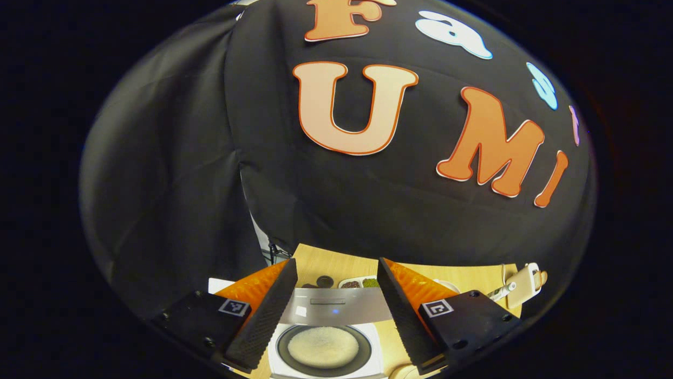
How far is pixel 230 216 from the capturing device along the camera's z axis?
0.64 meters

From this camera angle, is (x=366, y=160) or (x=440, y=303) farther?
(x=366, y=160)

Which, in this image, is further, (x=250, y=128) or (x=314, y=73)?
(x=250, y=128)

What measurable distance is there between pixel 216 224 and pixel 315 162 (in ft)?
1.62

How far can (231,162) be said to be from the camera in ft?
1.94

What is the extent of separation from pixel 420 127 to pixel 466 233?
486mm

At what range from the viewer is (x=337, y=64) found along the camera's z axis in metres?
0.33

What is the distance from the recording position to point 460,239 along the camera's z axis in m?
0.53

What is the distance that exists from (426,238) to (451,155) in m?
0.37

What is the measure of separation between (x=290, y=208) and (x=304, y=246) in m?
0.21

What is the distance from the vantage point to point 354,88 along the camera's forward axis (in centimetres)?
36.4

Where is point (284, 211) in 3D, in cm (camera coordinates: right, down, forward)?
(-24.0, 11.6, 76.7)

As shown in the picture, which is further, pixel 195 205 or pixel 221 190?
pixel 221 190

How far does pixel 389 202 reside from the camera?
0.54 meters

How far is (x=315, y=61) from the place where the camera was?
335 mm

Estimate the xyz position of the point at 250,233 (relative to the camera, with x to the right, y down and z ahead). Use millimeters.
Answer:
(-457, 266, 810)

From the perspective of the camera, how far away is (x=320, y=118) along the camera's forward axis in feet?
1.45
